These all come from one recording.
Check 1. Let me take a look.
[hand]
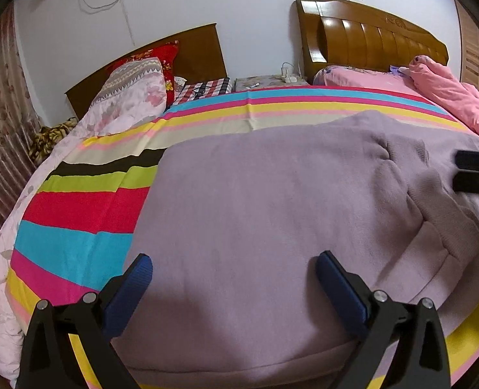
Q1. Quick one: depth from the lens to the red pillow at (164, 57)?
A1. approximately 1.030 m

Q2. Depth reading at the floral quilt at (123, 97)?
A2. approximately 0.914 m

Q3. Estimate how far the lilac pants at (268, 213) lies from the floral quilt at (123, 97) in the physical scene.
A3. approximately 1.195 m

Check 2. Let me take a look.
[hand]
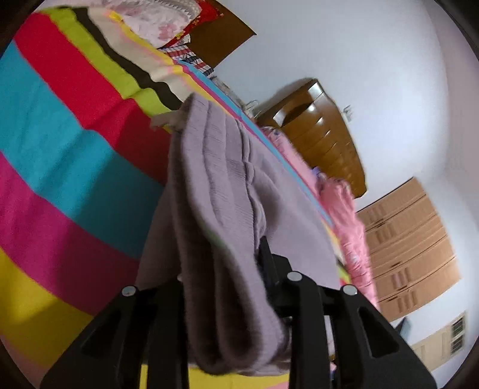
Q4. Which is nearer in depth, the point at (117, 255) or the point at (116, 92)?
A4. the point at (117, 255)

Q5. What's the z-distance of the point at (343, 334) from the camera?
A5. approximately 0.048 m

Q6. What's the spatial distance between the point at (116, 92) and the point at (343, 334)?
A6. approximately 0.253 m

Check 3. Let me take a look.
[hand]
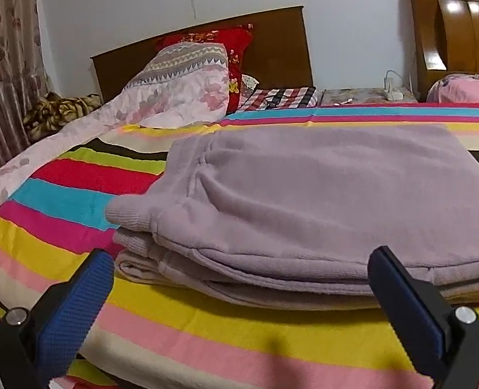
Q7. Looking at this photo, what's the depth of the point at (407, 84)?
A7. approximately 1.465 m

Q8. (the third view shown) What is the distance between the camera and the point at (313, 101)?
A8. approximately 1.414 m

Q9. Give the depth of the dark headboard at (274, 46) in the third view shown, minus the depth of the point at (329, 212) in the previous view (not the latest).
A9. 0.255 m

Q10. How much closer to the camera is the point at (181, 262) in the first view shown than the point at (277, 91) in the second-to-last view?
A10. 1.306 m

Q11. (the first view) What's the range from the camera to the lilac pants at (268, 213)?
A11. approximately 0.118 m

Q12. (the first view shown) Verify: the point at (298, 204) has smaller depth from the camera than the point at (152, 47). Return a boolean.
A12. true

